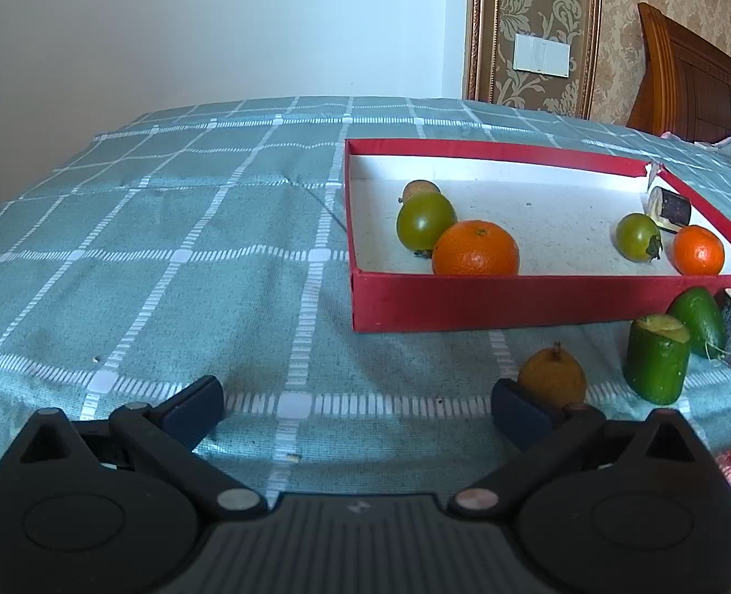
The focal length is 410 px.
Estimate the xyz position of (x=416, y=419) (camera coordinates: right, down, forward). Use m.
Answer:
(0.020, 0.047, 0.150)

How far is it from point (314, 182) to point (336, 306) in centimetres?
15.9

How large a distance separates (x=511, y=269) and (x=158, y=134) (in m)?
0.496

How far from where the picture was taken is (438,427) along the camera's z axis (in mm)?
147

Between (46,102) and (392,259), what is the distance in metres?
0.925

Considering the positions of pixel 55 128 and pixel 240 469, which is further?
pixel 55 128

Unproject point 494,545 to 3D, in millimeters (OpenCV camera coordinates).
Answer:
(19, 37, 50)

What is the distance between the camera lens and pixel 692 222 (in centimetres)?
28.1

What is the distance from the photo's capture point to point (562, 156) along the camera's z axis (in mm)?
324

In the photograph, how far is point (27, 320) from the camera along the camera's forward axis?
179mm

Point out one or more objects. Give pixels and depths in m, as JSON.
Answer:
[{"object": "red box", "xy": [560, 299], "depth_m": 0.177}, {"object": "dark cut stump", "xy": [670, 206], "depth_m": 0.260}, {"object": "small brown fruit", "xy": [552, 378], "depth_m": 0.137}]

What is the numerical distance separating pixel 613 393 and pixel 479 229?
101 millimetres

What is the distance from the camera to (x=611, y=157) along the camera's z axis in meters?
0.325

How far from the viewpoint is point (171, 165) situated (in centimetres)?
36.4

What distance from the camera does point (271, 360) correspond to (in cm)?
17.2

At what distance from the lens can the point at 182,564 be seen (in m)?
0.043

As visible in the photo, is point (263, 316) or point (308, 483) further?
point (263, 316)

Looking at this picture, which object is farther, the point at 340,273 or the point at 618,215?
the point at 618,215
